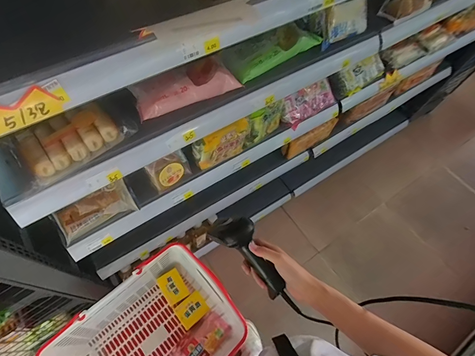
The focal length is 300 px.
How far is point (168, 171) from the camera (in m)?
0.72
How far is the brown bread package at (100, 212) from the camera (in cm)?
69.2
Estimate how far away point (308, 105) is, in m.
0.80
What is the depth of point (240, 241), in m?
0.51
